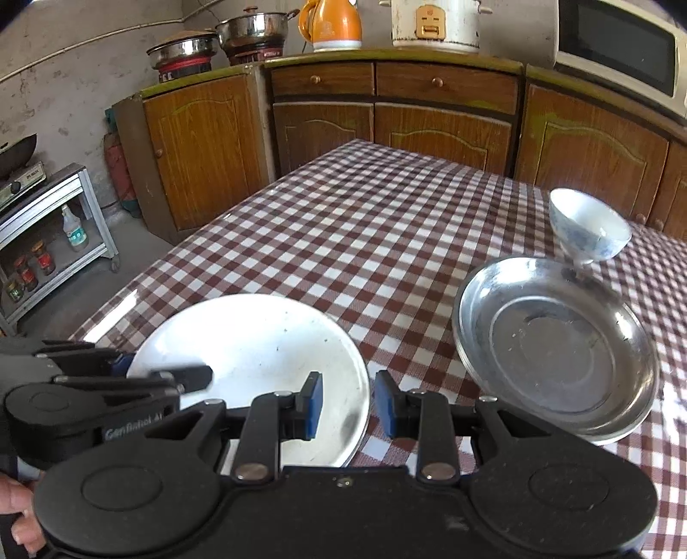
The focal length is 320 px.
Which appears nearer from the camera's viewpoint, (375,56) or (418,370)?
(418,370)

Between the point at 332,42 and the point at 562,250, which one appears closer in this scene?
the point at 562,250

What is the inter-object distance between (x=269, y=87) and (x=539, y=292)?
3.347 ft

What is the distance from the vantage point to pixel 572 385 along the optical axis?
215 mm

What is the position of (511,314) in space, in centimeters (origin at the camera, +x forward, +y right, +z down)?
(27.9, 16.1, 1.3)

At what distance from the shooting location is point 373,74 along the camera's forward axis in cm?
68.8

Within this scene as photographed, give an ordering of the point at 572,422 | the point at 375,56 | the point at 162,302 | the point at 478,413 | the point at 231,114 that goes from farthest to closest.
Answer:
the point at 231,114 > the point at 375,56 > the point at 162,302 > the point at 572,422 > the point at 478,413

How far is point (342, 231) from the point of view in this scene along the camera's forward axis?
400mm

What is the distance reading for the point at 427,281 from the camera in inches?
12.89

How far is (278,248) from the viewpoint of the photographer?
376 millimetres

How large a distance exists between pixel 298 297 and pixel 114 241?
5.195 feet

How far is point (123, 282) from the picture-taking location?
1.088m

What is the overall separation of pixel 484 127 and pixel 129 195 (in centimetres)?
169.6

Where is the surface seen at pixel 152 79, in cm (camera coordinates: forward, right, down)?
(134.1, -118.6, -136.1)

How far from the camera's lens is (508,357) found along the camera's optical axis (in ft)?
0.800

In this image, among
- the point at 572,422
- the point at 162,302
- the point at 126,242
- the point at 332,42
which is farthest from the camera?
the point at 126,242

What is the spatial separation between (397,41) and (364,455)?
3.299 feet

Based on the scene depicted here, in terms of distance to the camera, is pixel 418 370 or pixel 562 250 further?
pixel 562 250

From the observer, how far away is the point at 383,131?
786mm

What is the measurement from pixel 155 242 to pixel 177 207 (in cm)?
34.2

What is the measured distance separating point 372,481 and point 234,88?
1115 mm

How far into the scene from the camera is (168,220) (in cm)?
112.3

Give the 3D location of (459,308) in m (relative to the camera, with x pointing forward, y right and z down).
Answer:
(0.254, 0.095, 0.007)
